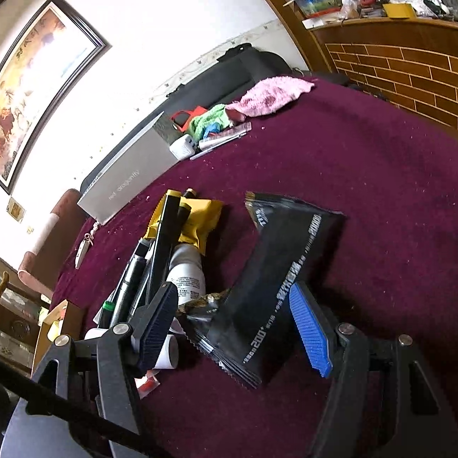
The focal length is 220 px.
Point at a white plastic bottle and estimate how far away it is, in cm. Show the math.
Position in the image: (185, 267)
Endpoints: (167, 276), (201, 270)
Size in the image = √((201 - 167)² + (276 - 270)²) = 35 px
Actual size ≈ 3.0 cm
Depth = focal length × actual size / size in the image = 220 × 3.0 / 35 = 18.9 cm
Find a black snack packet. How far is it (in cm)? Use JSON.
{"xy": [248, 329], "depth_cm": 11.5}
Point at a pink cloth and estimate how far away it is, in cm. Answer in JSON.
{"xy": [270, 94], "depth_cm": 32.4}
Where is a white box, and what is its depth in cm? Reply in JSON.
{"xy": [144, 158], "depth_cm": 41.5}
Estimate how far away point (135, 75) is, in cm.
117.1
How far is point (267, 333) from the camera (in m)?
0.114
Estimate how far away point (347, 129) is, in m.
0.206
